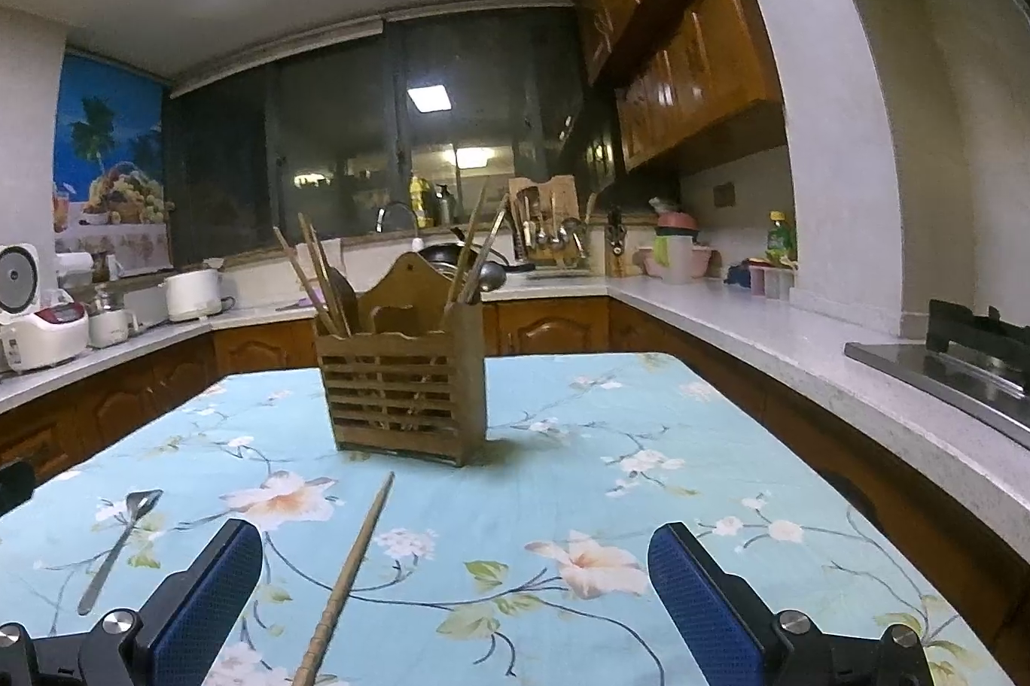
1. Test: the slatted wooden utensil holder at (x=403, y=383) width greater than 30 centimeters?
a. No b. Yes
a
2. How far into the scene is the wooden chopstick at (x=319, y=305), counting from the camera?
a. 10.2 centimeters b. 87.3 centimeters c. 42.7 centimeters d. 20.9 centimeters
c
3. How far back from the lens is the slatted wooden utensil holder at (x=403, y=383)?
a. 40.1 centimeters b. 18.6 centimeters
a
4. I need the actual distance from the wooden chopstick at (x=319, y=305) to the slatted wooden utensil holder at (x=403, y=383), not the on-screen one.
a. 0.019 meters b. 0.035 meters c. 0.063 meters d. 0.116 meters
d
